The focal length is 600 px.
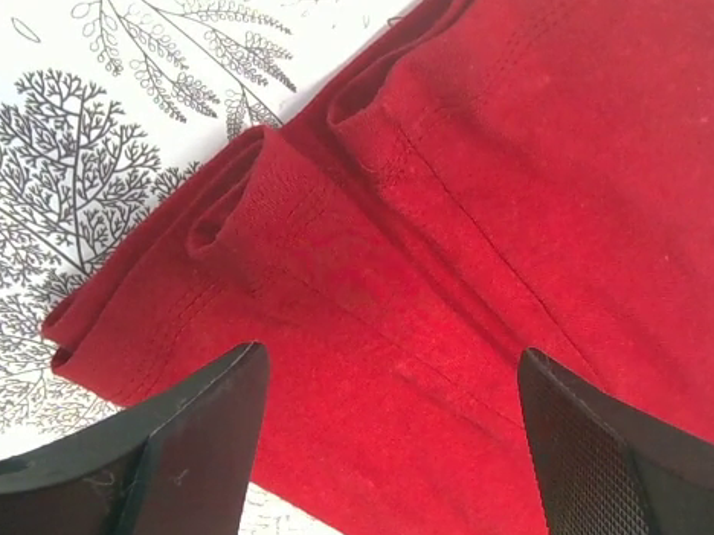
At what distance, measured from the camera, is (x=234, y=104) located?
158 mm

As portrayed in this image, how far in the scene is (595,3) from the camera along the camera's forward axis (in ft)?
0.55

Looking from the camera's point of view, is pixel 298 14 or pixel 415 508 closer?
pixel 298 14

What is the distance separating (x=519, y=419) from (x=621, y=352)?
0.05 meters

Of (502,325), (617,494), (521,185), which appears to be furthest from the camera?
(502,325)

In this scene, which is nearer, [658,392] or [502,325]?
[502,325]

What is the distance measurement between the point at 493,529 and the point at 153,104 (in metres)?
0.23

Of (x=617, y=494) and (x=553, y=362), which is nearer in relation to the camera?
(x=617, y=494)

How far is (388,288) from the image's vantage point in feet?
0.62

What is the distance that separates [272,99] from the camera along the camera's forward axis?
0.526ft

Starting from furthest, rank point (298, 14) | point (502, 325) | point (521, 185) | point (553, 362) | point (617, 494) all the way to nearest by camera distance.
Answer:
point (502, 325) → point (521, 185) → point (298, 14) → point (553, 362) → point (617, 494)

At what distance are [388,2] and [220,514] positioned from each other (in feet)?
0.42

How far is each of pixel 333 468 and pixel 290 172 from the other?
0.12 meters

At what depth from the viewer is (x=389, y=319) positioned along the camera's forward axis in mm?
194

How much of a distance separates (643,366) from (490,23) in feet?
0.53

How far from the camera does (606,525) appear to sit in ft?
0.27

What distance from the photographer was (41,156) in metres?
0.15

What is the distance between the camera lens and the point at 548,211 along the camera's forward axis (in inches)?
7.65

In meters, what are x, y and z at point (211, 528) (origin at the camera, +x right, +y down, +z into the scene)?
(-0.027, 0.048, 0.110)

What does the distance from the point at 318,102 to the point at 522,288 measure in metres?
0.10

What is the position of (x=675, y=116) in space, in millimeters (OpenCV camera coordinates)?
(105, -50, 192)

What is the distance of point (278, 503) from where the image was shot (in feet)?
0.74

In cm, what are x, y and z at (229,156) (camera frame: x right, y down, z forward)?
(-3.3, -2.9, 16.0)
